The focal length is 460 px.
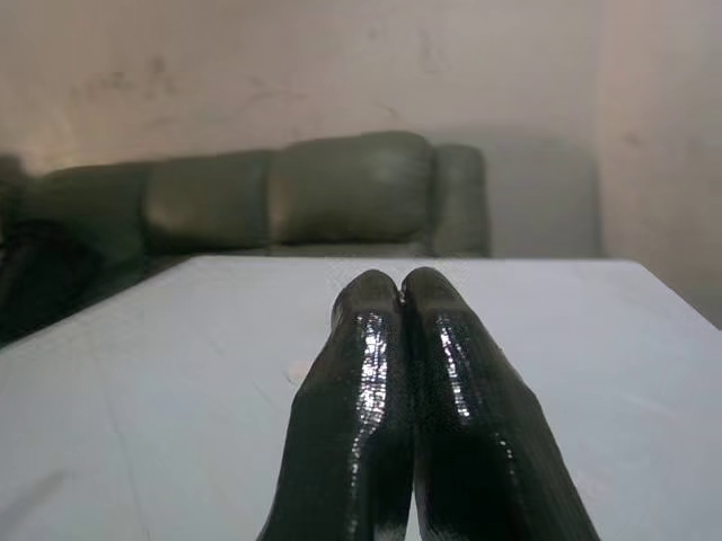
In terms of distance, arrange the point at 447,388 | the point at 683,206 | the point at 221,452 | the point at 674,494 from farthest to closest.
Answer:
the point at 683,206 → the point at 221,452 → the point at 674,494 → the point at 447,388

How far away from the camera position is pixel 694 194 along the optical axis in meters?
0.808

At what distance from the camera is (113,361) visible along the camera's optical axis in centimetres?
47.1

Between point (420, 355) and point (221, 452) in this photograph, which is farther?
point (221, 452)

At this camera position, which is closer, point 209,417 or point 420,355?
point 420,355

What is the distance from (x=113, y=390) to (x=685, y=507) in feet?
1.425

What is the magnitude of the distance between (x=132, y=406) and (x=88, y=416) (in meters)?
0.034

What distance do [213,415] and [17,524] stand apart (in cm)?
13.0

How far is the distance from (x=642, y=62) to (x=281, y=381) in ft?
3.425

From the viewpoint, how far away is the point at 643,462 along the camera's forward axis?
0.280 meters

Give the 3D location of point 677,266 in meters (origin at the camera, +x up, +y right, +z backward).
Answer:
(-0.001, 0.588, -0.852)

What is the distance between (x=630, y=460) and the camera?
0.929 feet

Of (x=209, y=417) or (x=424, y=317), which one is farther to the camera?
(x=209, y=417)

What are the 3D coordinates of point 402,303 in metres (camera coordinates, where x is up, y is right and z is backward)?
(-0.007, 0.008, -0.088)

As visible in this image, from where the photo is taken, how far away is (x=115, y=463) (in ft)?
1.041

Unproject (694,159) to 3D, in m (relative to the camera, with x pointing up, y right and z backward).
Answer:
(0.188, 0.587, -0.809)

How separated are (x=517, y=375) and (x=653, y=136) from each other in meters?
1.076

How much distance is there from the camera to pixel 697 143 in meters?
0.800

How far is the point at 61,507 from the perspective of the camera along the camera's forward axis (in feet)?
0.926

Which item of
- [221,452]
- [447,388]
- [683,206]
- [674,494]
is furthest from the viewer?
[683,206]

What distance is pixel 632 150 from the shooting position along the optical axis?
40.85 inches

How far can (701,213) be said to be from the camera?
790 millimetres
